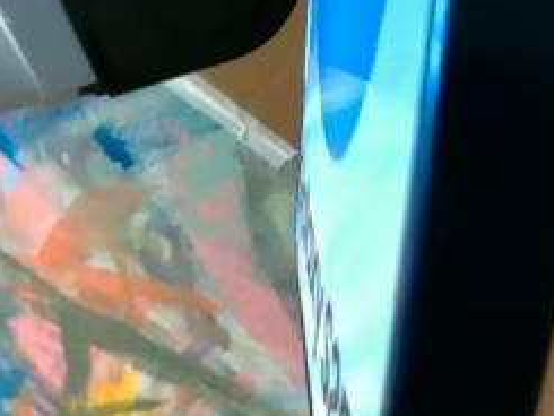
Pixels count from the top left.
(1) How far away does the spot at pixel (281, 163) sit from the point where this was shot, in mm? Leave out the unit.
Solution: 904
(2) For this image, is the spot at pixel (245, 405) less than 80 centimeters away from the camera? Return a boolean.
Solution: False
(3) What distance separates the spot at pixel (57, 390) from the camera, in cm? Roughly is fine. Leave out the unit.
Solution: 129
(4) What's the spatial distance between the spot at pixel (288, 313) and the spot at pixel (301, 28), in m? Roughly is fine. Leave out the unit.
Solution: 0.44
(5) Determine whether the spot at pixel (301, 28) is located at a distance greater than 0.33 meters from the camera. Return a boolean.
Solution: True
